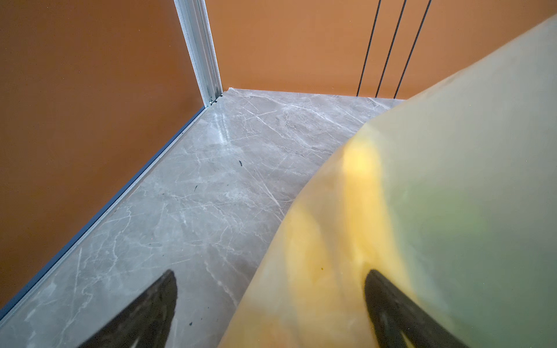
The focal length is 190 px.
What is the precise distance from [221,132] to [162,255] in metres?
0.20

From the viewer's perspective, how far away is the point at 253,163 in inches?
10.77

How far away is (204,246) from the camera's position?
194 millimetres

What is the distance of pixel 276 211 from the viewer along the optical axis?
0.22 metres

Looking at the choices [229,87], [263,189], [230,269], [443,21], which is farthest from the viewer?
[229,87]

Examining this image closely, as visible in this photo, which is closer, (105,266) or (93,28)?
(105,266)

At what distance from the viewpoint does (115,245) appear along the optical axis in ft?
0.66

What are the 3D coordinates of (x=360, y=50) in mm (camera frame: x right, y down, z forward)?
(169, -213, 370)

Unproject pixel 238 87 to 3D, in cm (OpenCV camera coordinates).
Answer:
(-8.1, -19.2, 48.1)

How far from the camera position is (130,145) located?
0.31 m

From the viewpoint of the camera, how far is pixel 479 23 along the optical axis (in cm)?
30.8

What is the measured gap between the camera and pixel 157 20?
1.077ft

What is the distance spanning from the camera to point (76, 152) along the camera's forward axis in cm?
24.1

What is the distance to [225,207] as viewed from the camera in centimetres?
22.4

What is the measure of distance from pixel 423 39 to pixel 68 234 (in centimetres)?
59.7

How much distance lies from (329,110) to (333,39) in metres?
0.13

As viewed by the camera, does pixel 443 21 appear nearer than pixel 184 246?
No

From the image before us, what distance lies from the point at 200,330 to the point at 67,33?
31.9cm

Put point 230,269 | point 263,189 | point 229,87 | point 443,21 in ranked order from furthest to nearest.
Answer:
point 229,87 → point 443,21 → point 263,189 → point 230,269

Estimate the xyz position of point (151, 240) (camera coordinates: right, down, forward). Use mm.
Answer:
(-123, 67, 201)

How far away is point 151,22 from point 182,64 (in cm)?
8.4

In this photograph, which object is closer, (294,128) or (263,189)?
(263,189)

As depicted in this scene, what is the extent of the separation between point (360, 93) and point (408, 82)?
87mm
